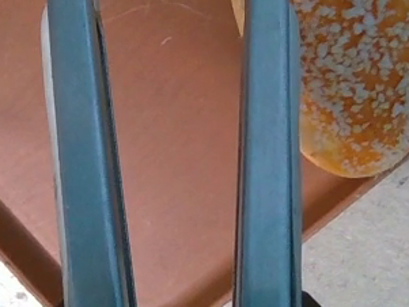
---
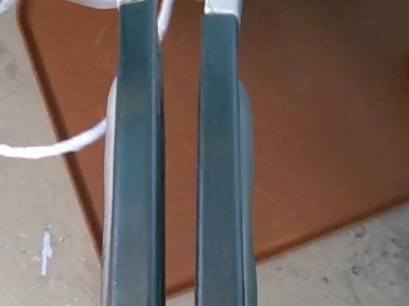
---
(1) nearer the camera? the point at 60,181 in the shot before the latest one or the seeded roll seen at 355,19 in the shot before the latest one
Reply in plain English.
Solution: Looks like the point at 60,181 in the shot before the latest one.
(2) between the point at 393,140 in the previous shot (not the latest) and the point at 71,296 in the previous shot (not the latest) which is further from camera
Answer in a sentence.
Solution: The point at 393,140 in the previous shot (not the latest) is more distant.
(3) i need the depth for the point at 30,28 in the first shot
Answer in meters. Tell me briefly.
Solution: 0.188 metres.
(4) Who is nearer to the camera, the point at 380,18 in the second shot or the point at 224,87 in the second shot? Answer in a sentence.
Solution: Pretty sure it's the point at 224,87 in the second shot.
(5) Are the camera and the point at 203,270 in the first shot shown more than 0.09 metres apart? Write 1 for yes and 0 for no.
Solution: 1
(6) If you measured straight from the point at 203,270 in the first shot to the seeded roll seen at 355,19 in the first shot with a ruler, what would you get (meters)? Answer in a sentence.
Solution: My estimate is 0.108 metres.
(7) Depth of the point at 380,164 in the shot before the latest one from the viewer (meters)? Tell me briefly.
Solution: 0.165 metres, roughly.
